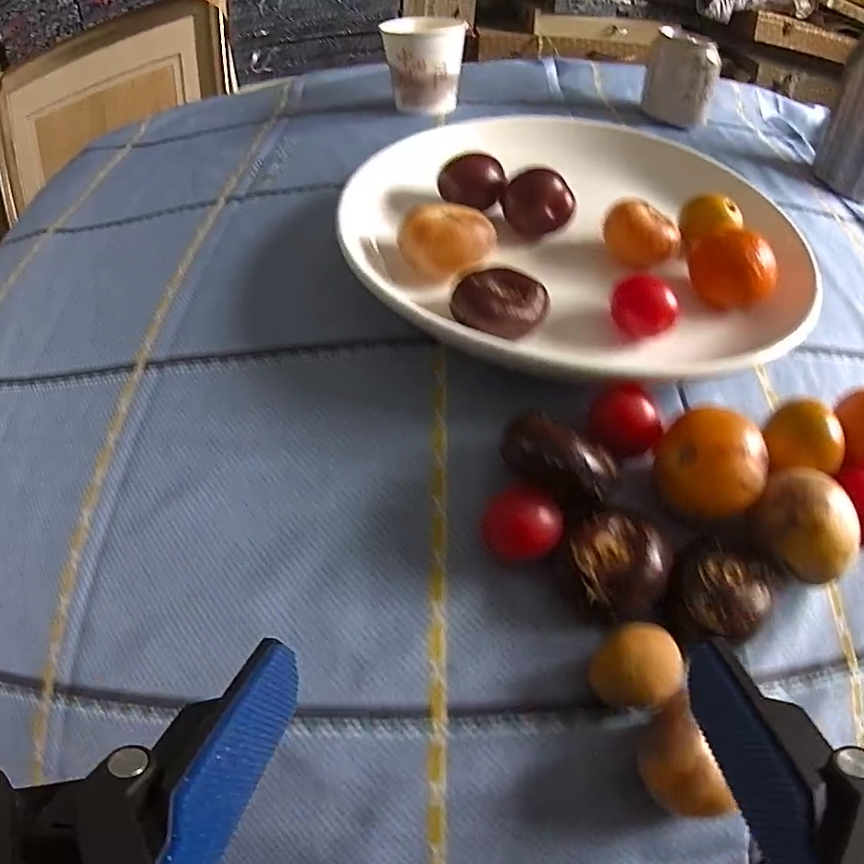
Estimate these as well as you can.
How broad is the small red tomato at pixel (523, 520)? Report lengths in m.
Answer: 0.027
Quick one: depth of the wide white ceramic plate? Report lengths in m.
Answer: 0.332
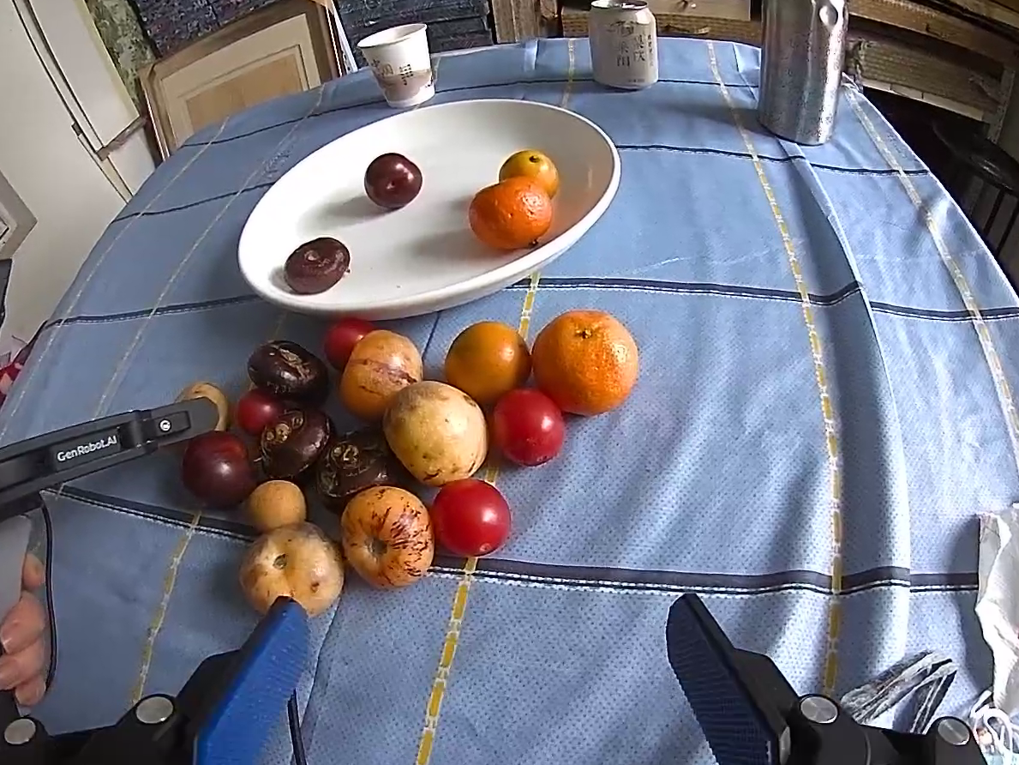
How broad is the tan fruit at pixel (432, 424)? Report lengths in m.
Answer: 0.039
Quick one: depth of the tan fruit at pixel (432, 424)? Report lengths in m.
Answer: 0.206
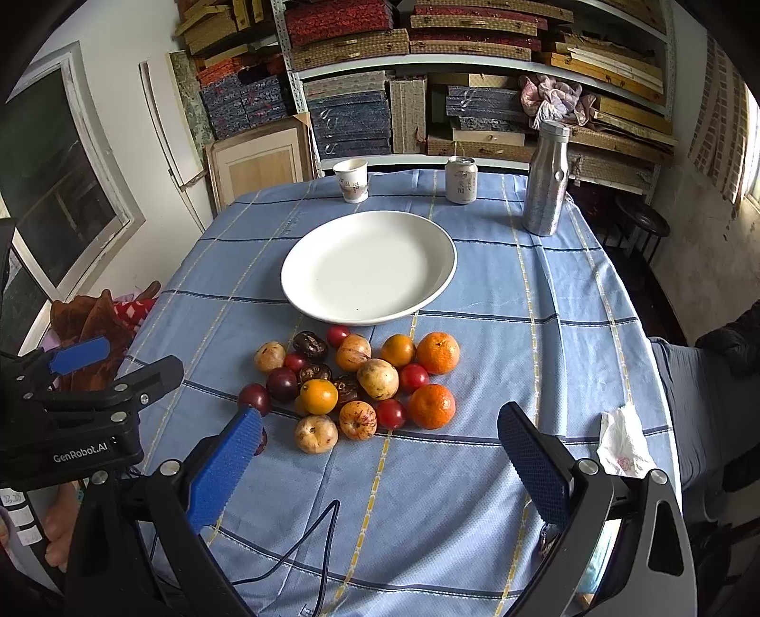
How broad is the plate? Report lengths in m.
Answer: 0.254
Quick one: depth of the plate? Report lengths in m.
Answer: 0.440
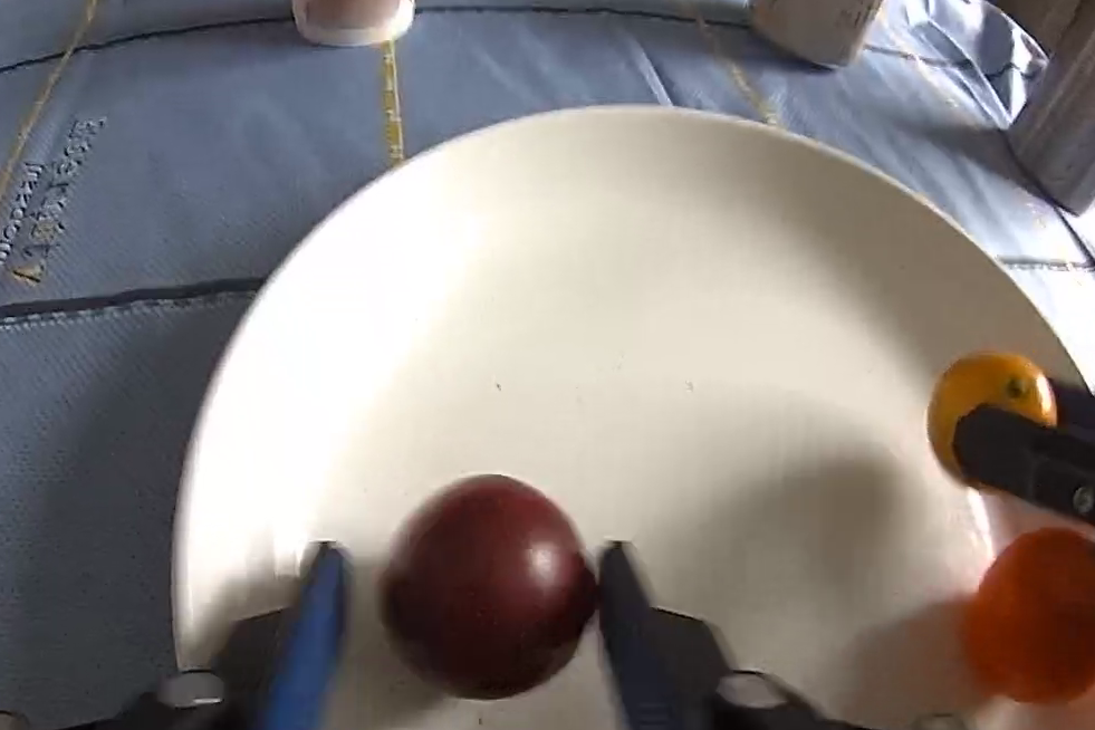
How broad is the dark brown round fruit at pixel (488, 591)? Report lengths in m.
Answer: 0.035
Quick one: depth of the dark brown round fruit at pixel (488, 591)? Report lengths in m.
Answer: 0.102
